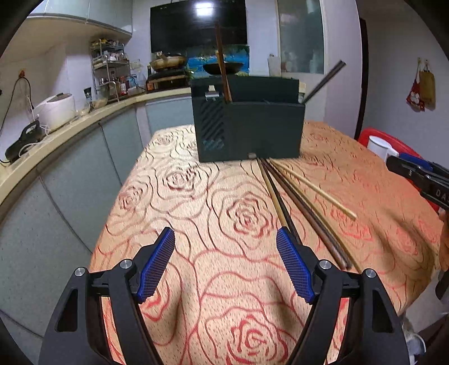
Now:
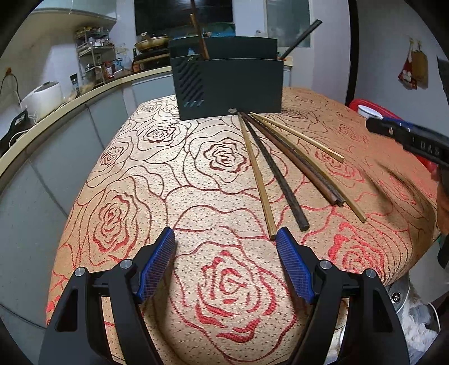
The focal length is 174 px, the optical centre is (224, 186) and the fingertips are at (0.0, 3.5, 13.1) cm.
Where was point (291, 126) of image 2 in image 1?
[309, 178]
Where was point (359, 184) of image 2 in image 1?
[367, 244]
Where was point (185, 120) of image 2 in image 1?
[204, 163]
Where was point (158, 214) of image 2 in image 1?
[188, 278]
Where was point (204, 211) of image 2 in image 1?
[231, 278]
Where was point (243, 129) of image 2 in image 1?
[263, 181]
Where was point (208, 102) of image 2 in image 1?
[228, 146]
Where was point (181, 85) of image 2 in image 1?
[203, 127]
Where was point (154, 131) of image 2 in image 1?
[174, 174]
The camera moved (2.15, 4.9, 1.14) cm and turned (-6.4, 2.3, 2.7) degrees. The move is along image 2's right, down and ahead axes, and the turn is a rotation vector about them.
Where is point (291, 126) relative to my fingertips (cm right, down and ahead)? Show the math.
Match in image 1: (309, 178)
Lens distortion: too large to triangulate
Depth by eye ≈ 27.1 cm
Right of the camera ≈ 11.6 cm
Down from the camera ≈ -10.3 cm
Offset = (right, down, depth) − fingertips = (11.6, -10.3, 27.1) − (0.0, 3.5, 13.1) = (11.6, -13.8, 14.0) cm
Between the fingers? no
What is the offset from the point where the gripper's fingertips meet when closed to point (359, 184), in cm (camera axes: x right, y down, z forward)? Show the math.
Match in image 1: (367, 244)
Lens distortion: too large to triangulate
Depth by eye ≈ 15.8 cm
Right of the camera ≈ 15.9 cm
Down from the camera ≈ -0.2 cm
Offset = (right, down, depth) − fingertips = (15.9, -0.2, 15.8) − (0.0, 3.5, 13.1) = (15.9, -3.7, 2.7) cm
Between the fingers? no
